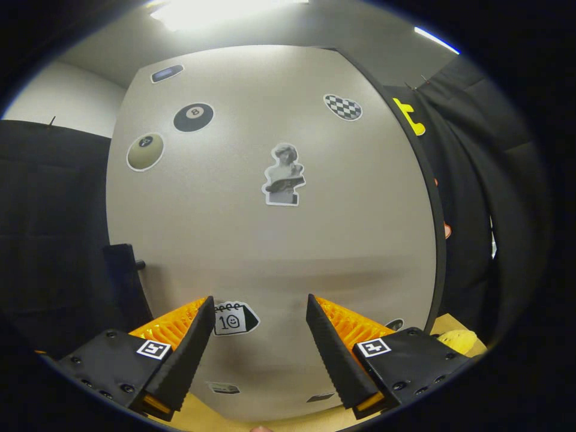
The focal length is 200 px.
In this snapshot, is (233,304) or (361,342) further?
(233,304)

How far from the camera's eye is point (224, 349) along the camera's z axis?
0.13 metres

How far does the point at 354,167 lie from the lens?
17.4cm

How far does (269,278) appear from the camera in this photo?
0.489 ft

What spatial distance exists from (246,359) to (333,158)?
23.8cm

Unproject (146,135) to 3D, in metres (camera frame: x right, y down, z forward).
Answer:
(-0.131, -0.090, 0.131)

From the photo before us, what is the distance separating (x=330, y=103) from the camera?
176 millimetres

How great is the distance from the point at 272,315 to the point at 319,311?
0.06 metres

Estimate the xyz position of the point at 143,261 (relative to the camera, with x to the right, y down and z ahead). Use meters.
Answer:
(-0.122, 0.044, 0.126)

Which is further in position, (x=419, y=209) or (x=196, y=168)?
(x=419, y=209)

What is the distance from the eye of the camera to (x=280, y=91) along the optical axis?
0.539 feet

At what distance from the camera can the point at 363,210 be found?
17.3 centimetres

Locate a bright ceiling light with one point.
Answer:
[216,10]

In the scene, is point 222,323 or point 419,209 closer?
point 222,323

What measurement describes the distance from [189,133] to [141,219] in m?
0.10

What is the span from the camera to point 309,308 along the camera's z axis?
13.5cm

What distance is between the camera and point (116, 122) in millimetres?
122

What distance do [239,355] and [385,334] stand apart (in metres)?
0.14
